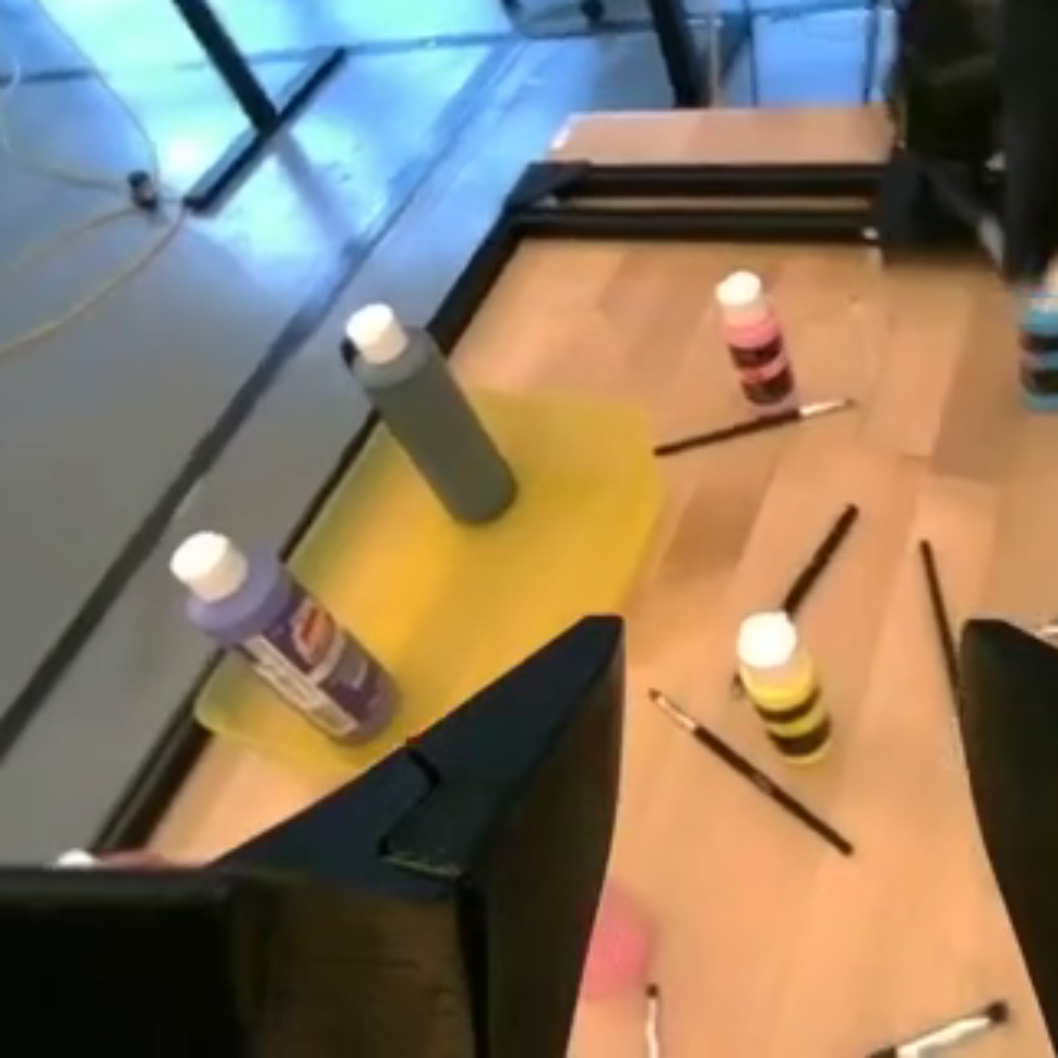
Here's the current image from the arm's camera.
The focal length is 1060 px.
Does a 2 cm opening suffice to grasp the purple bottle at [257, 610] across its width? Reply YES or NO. NO
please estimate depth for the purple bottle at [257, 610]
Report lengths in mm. Close to 516 mm.
